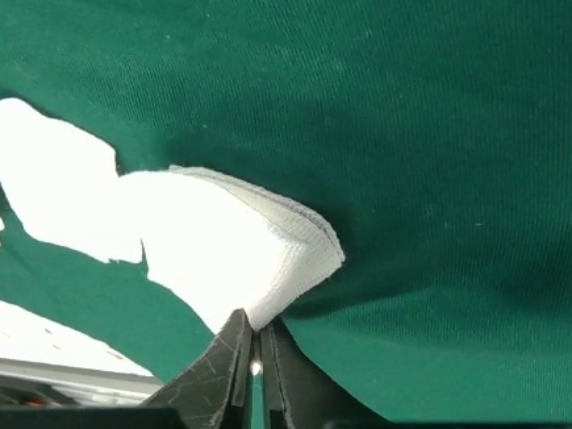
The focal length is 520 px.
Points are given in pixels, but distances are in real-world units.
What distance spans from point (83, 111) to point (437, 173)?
8.7 cm

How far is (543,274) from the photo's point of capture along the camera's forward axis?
0.127 meters

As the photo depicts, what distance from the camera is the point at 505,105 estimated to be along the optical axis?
9.4 cm

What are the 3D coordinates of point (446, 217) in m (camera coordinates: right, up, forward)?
(0.037, -0.001, 0.122)

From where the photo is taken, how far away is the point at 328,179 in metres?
0.124

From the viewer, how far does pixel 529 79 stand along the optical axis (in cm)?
8.9

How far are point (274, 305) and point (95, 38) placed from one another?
75 millimetres

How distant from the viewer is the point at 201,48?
0.104m

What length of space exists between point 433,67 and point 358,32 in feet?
0.047

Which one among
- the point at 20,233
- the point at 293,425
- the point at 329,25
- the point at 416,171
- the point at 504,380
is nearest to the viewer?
the point at 293,425

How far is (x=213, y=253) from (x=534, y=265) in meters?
0.081

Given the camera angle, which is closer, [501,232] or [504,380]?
[501,232]

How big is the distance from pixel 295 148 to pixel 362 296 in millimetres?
61

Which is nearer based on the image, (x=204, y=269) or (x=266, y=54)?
(x=266, y=54)

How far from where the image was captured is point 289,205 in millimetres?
129

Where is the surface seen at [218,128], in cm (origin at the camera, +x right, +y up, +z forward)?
(-1.6, 2.0, 12.1)

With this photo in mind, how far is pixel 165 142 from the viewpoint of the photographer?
0.131m

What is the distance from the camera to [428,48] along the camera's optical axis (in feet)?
0.296

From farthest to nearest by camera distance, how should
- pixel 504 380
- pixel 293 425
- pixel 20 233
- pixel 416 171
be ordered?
pixel 20 233 → pixel 504 380 → pixel 416 171 → pixel 293 425

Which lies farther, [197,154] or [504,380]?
[504,380]

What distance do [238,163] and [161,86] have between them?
26mm

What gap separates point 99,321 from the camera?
26.9cm

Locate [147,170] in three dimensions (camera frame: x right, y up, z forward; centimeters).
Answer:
(-3.8, 1.2, 14.3)
